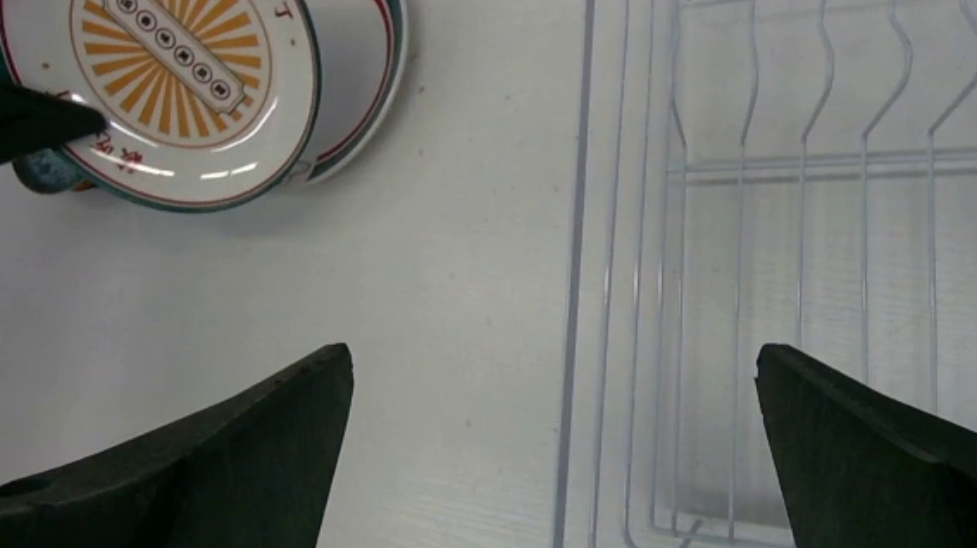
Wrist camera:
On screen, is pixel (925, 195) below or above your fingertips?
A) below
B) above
B
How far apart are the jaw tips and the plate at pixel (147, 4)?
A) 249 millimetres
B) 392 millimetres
B
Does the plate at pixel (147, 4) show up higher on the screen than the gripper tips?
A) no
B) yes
B
